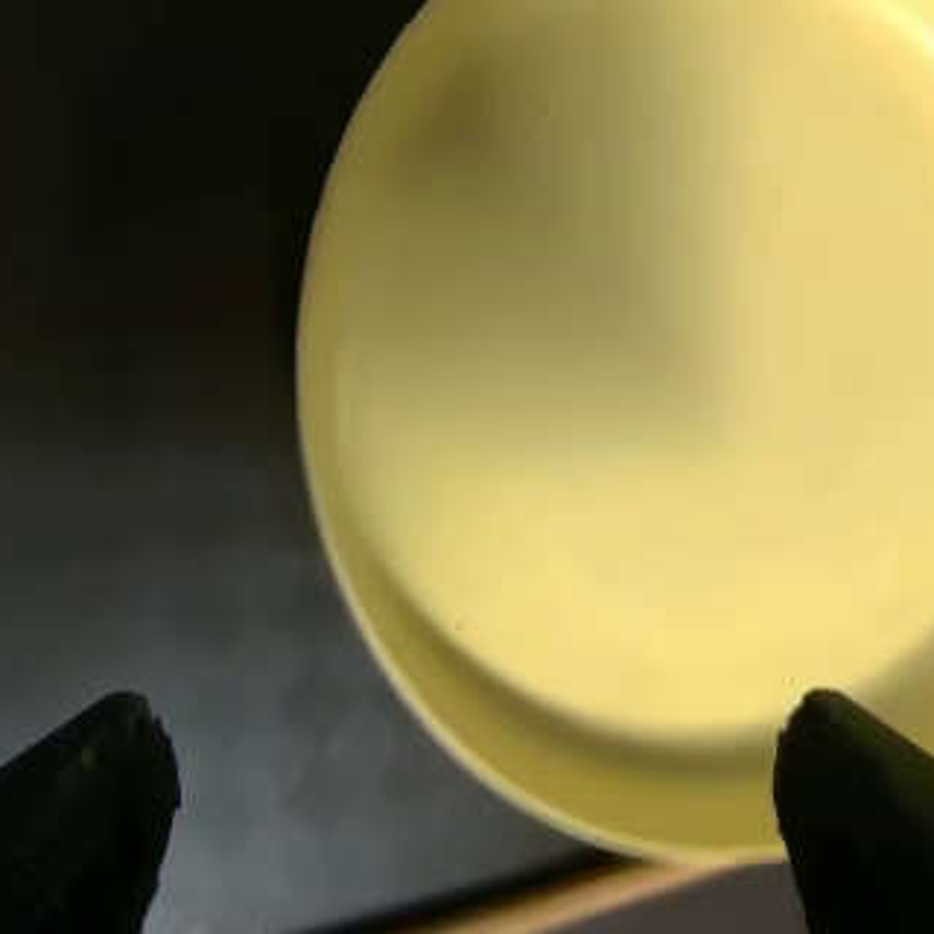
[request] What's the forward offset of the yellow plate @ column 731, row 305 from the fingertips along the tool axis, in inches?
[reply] approximately 4.5 inches
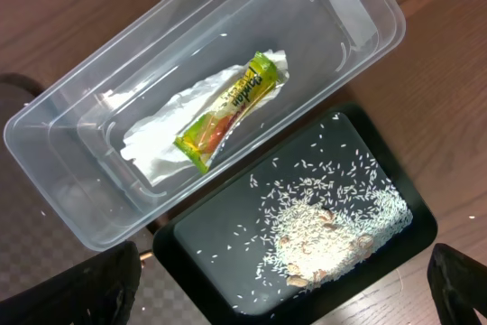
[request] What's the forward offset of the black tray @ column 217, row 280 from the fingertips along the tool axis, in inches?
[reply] approximately 7.6 inches
